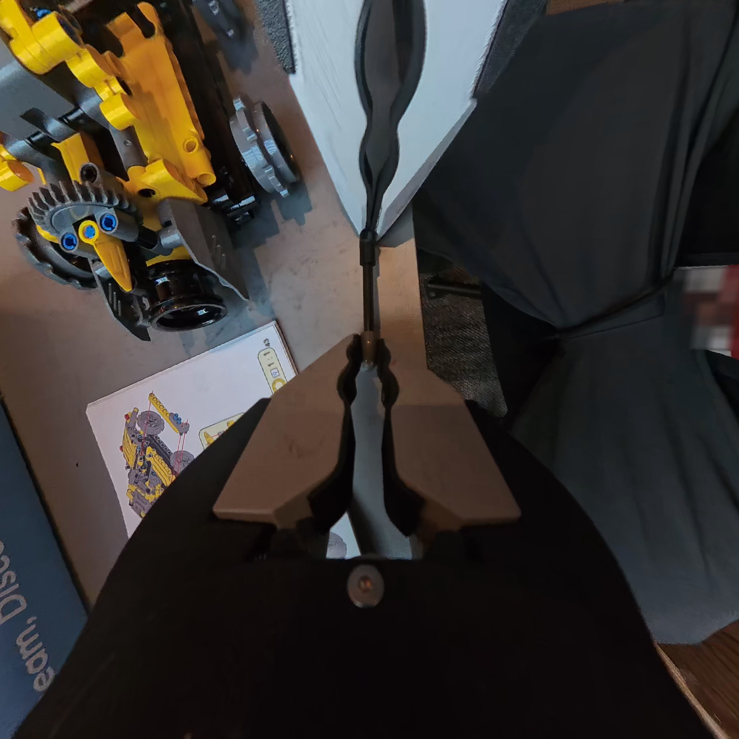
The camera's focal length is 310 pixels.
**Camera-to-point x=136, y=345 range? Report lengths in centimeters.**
17.5

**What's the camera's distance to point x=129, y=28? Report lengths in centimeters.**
12.4

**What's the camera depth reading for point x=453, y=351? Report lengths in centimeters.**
81.3

